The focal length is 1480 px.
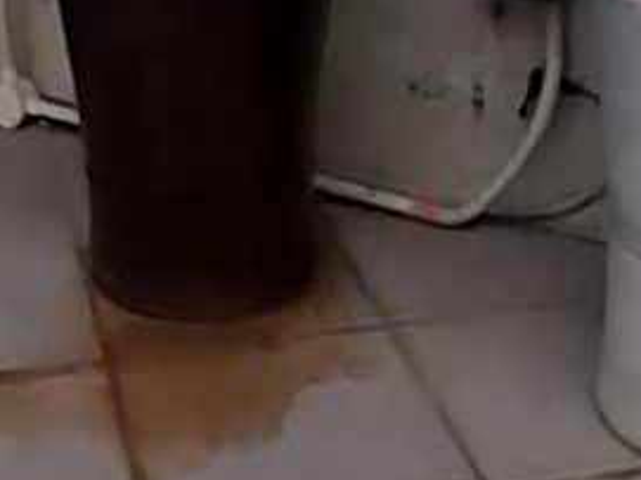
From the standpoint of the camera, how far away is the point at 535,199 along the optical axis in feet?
5.846

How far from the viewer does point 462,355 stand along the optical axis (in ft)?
4.913

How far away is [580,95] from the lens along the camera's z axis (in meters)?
1.554

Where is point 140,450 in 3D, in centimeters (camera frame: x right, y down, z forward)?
(-16.6, 19.4, 136.2)

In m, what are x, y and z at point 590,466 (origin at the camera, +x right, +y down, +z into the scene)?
(0.237, 0.200, 1.325)

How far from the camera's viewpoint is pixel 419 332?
4.958 feet

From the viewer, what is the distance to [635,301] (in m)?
1.294

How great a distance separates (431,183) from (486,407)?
21.06 inches

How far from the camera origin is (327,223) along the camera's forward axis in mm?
1847

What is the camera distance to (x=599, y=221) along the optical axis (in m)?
1.556

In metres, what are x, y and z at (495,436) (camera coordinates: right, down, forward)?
(0.163, 0.183, 1.396)

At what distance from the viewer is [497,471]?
1351 mm

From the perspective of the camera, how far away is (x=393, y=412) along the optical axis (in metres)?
1.442
